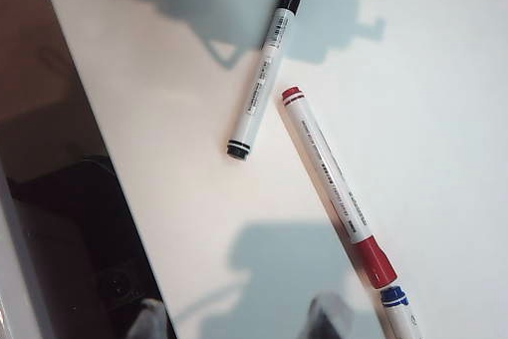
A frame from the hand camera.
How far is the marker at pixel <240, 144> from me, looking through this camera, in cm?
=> Roughly 30.6 cm from the viewpoint.
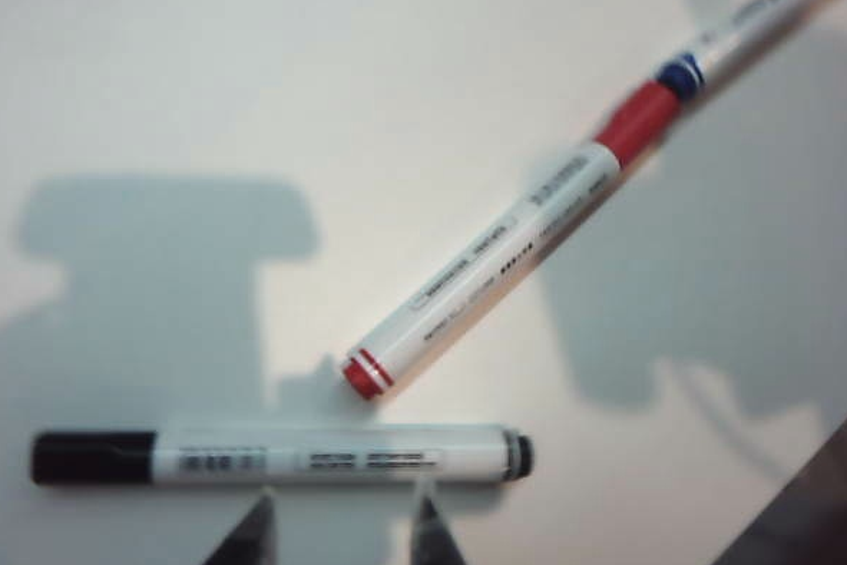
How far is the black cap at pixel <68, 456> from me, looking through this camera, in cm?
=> Roughly 17.8 cm from the viewpoint.
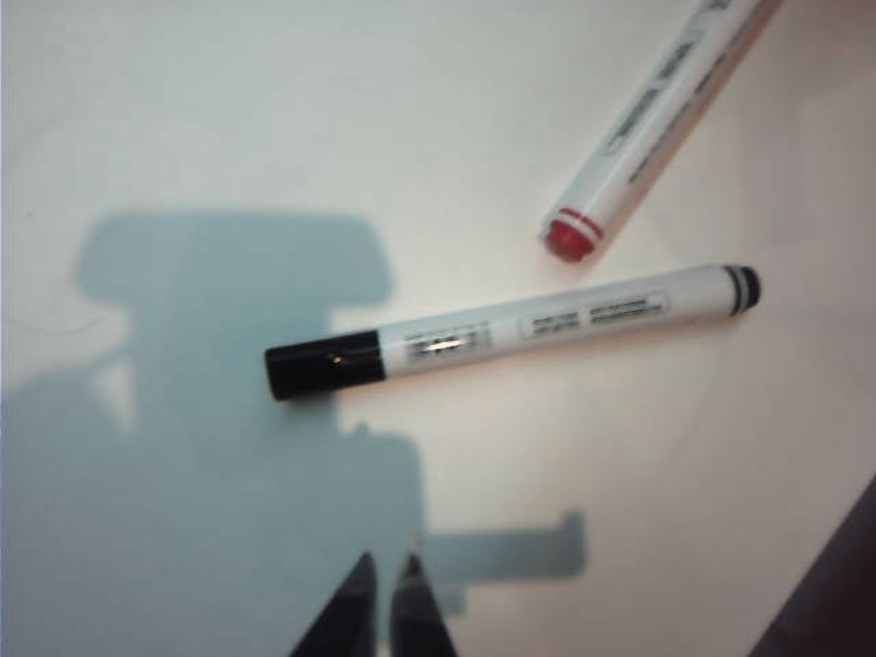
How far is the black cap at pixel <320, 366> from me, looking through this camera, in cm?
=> Roughly 16.9 cm from the viewpoint.
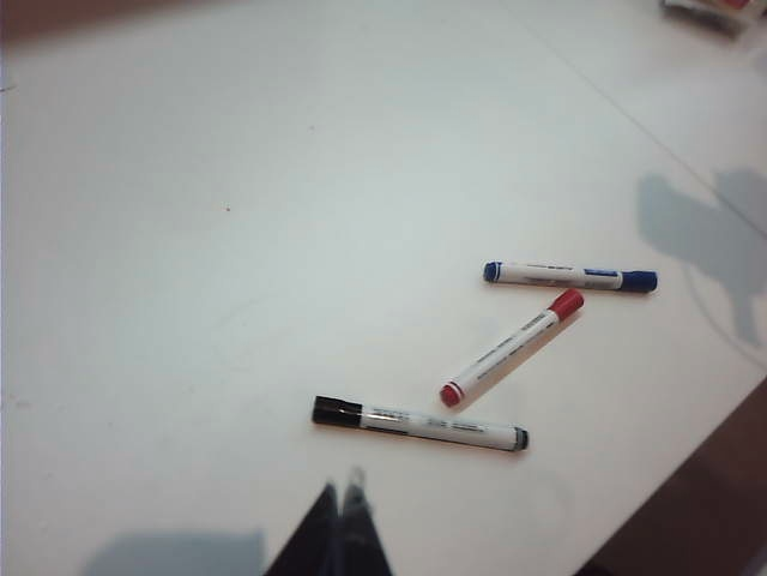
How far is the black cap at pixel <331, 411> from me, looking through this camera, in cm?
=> Roughly 34.8 cm from the viewpoint.
